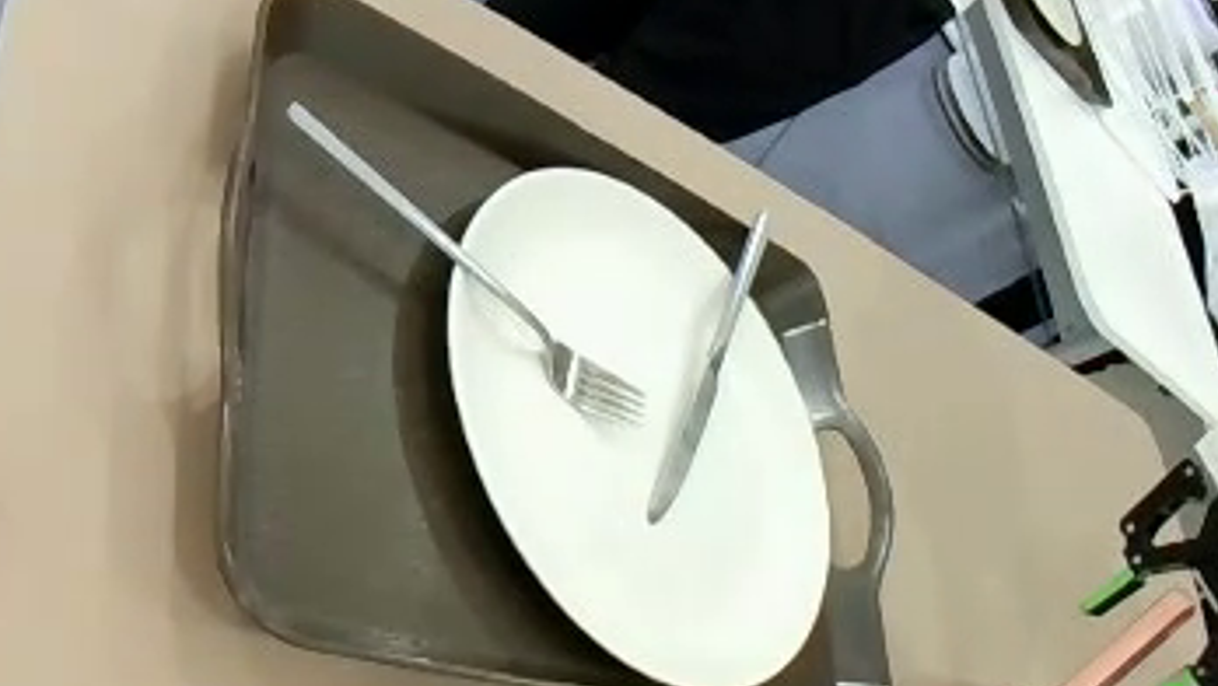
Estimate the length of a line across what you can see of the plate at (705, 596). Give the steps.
True span ≈ 25.2 cm
Edge pixels: (521, 177), (756, 685)
Span in the image = √((756 - 521)² + (685 - 177)²) = 560 px
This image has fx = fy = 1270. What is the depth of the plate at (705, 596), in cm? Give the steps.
Depth = focal length × true span / span in the image = 1270 × 25.2 / 560 = 57.1 cm
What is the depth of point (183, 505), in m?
0.406
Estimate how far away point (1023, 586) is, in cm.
87.6
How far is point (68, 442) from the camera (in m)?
0.381
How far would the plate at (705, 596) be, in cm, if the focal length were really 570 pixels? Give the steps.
Depth = focal length × true span / span in the image = 570 × 25.2 / 560 = 25.6 cm
